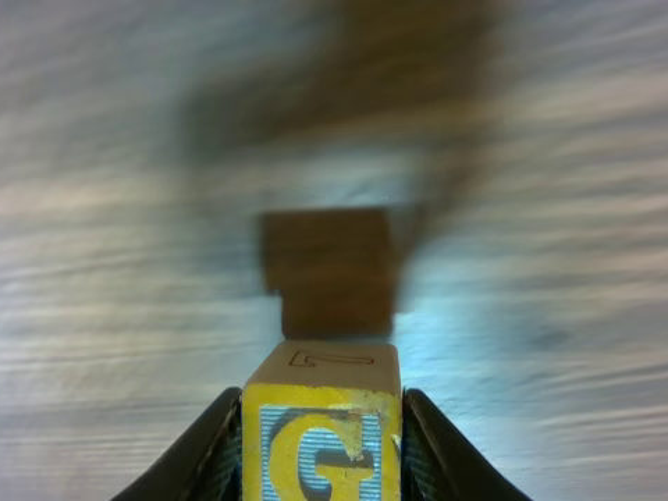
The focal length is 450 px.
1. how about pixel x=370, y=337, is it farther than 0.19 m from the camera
Nope.
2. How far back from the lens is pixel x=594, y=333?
Roughly 0.109 m.
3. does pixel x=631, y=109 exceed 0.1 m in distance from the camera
Nope.
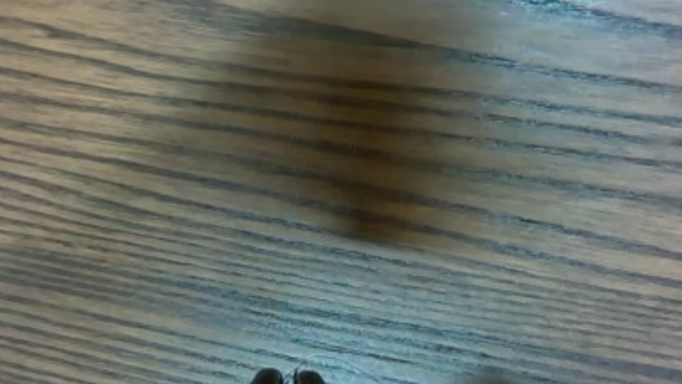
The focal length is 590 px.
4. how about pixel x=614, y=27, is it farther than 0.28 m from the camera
Nope.
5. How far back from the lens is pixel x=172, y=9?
Roughly 0.120 m.
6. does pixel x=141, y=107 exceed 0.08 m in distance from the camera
Yep.
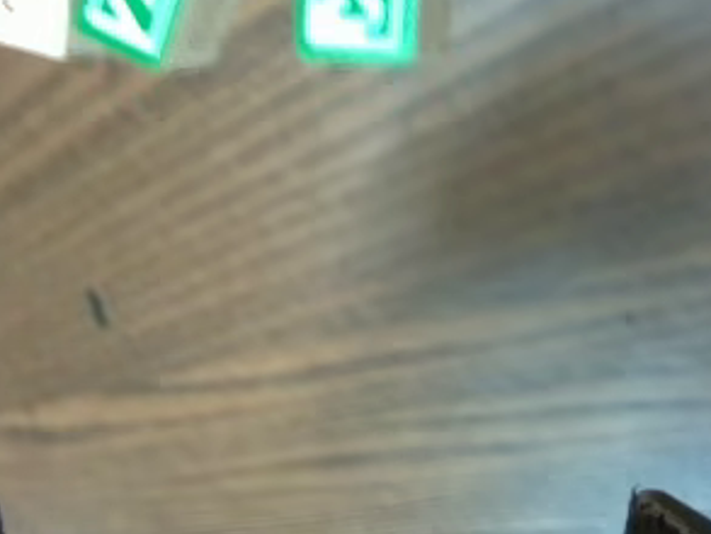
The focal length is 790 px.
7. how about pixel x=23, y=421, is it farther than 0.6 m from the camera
Nope.
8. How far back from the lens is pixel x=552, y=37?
Roughly 0.198 m.
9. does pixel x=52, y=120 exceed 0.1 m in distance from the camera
Yep.
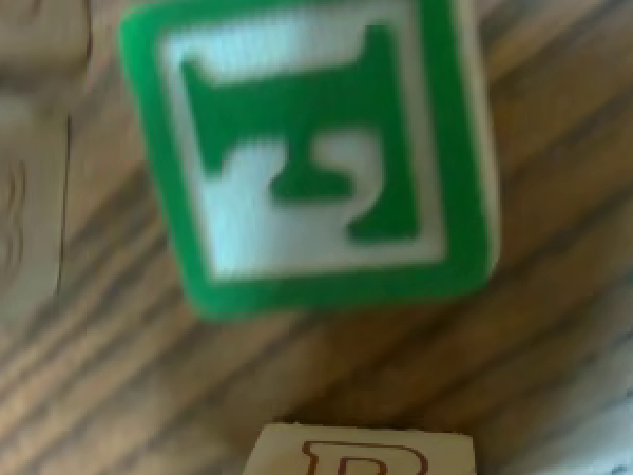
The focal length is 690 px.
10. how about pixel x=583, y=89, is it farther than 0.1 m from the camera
Nope.
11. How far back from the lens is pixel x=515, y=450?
Roughly 0.095 m.
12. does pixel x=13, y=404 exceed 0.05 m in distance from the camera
Yep.
